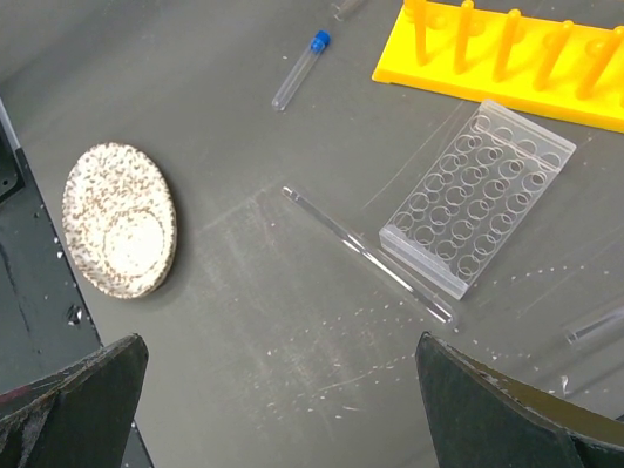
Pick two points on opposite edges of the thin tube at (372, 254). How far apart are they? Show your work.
Physical size: about 18.1 cm
Edge pixels: (289, 186), (455, 322)
Size in pixels = sqrt((455 - 289)^2 + (322 - 186)^2) = 215 px
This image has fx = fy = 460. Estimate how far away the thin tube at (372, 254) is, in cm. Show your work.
Distance from the camera = focal length * physical size / size in pixels = 460 * 18.1 / 215 = 38.7 cm
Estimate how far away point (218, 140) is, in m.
0.438
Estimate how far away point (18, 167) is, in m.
0.492
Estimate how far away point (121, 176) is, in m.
0.450
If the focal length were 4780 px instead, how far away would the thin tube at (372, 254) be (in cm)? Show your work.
Distance from the camera = focal length * physical size / size in pixels = 4780 * 18.1 / 215 = 402.4 cm
